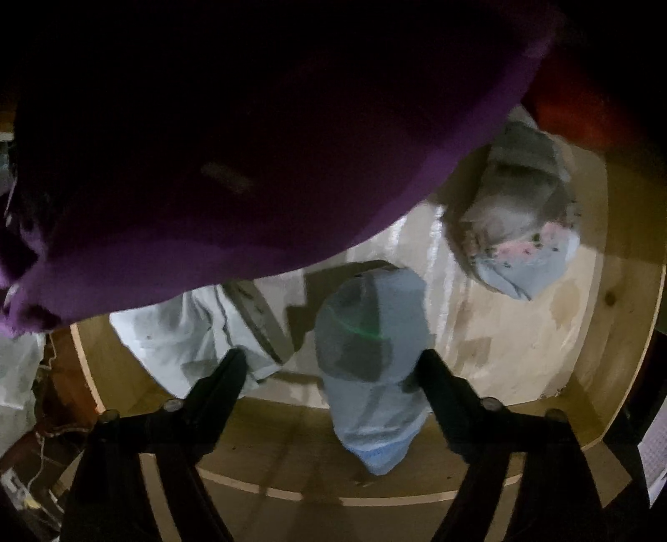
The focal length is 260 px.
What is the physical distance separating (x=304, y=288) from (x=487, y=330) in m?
0.107

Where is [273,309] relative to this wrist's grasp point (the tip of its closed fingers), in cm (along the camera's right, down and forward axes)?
(-3.1, -2.1, 0.3)

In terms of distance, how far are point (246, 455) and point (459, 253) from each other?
0.163 m

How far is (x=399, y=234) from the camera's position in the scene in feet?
0.390

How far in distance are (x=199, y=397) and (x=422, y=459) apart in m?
0.139

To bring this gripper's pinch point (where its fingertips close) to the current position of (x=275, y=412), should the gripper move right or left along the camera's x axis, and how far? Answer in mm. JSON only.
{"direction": "left", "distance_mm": 38}

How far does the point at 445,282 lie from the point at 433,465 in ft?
0.383

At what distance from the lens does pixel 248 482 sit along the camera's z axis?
0.329 feet

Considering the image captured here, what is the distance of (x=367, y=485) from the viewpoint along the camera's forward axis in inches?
4.32

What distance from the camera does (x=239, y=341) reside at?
4.60 inches

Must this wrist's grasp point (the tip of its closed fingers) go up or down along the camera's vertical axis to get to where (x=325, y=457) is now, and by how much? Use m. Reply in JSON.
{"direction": "down", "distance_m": 0.069}

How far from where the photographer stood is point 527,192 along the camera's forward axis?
102 mm

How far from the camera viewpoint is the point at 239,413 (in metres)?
0.150

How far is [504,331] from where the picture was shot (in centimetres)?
12.7

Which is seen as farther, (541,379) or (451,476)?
(541,379)

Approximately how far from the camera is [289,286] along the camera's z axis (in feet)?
0.423

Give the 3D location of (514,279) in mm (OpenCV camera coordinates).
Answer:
(103, -2, 119)

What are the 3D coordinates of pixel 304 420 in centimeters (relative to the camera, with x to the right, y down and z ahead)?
(-1.8, 9.1, 15.3)

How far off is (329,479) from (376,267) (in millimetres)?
119

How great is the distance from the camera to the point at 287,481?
0.106m

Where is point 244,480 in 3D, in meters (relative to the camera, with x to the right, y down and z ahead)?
(-0.047, 0.105, 0.101)

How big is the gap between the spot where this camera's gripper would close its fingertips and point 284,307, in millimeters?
33

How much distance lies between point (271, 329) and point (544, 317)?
17.2 centimetres

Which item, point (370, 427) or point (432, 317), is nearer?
point (370, 427)

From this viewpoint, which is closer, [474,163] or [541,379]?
[474,163]
